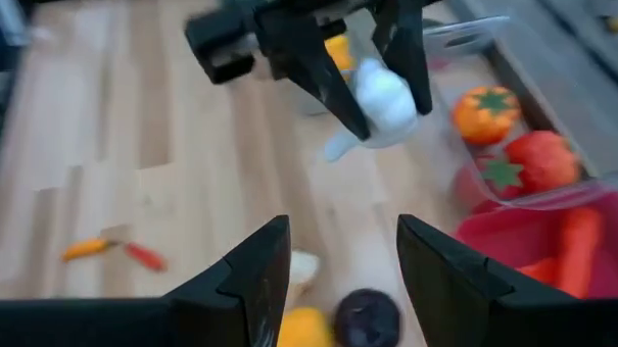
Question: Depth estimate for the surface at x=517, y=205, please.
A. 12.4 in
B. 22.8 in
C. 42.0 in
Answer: A. 12.4 in

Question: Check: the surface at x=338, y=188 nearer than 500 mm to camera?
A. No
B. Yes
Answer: B. Yes

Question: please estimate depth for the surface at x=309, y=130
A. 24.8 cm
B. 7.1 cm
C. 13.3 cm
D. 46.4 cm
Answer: D. 46.4 cm

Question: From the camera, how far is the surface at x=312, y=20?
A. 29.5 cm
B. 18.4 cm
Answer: B. 18.4 cm

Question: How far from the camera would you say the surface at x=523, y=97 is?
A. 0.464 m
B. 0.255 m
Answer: A. 0.464 m

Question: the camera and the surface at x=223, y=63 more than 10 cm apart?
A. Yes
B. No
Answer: A. Yes

